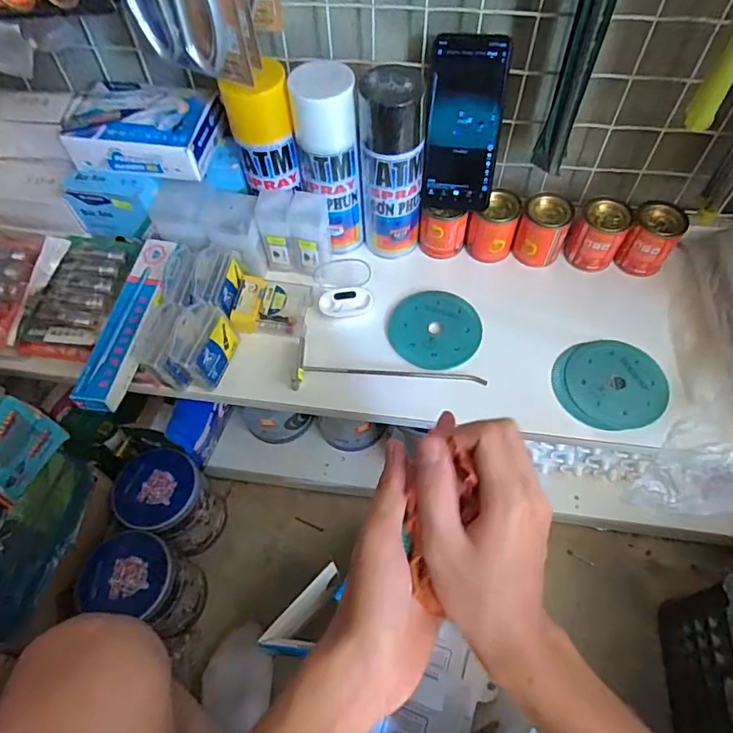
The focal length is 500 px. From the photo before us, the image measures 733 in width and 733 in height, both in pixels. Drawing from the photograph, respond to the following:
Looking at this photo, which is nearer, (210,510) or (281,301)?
(281,301)

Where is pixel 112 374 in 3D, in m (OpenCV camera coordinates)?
(-0.245, 0.008, 0.484)

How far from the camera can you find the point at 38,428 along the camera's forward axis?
1.729 feet

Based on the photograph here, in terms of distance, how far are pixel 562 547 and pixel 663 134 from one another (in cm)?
58.0

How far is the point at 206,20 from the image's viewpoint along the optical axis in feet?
1.29

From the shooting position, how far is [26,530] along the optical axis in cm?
56.0

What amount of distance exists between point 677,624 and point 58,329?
0.86 meters

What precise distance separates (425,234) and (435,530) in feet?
1.32

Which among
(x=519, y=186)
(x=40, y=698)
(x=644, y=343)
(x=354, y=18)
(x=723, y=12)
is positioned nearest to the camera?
(x=40, y=698)

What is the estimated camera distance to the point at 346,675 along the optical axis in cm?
25.3

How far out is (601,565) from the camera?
0.76 meters

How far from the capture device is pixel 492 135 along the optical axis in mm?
507

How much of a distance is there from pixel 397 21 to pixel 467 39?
0.08 m

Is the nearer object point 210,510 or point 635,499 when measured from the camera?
point 635,499

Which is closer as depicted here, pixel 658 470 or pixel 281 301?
pixel 658 470

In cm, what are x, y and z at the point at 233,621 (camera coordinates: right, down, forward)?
(-20.3, 39.2, 76.7)

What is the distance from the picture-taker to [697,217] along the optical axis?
54.2 centimetres

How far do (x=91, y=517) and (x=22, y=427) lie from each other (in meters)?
0.20

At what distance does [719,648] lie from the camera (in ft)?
1.91

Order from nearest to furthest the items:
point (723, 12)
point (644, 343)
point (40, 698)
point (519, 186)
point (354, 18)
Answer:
point (40, 698) < point (723, 12) < point (354, 18) < point (644, 343) < point (519, 186)

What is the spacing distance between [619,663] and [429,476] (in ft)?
2.12

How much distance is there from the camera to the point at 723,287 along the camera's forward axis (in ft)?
1.78

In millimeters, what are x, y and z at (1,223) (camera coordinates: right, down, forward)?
(-432, -169, 595)
